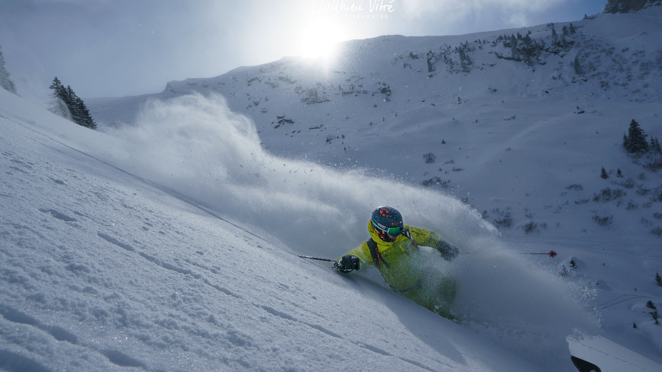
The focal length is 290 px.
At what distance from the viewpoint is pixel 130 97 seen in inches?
2307

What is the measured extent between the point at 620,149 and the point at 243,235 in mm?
17815

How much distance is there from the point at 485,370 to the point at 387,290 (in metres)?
2.36

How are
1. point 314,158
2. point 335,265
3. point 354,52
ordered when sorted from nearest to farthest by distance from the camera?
1. point 335,265
2. point 314,158
3. point 354,52

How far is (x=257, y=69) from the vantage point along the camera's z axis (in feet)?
181

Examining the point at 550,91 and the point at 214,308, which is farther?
the point at 550,91

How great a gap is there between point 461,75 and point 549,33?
1121cm

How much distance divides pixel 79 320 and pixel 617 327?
905 centimetres

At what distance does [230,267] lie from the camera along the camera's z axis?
2.76 m

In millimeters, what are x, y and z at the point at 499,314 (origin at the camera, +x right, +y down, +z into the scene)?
(2727, 2061, 4412)

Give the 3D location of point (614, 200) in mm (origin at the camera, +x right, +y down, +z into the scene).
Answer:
(11129, 578, 10471)

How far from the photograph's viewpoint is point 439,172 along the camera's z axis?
50.2 feet

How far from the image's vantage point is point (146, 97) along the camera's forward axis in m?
57.2

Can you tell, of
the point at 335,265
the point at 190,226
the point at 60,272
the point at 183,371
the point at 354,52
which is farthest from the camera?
the point at 354,52

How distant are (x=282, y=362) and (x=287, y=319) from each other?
0.55 meters

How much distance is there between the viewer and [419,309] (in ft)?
14.3

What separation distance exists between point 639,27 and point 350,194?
3775 centimetres

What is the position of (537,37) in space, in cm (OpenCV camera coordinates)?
(2197, -1573, 2919)

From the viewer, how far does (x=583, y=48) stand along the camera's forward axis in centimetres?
2578

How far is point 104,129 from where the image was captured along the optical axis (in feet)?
90.1

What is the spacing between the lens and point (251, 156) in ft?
39.9

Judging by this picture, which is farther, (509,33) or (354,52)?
(354,52)

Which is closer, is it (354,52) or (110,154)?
(110,154)
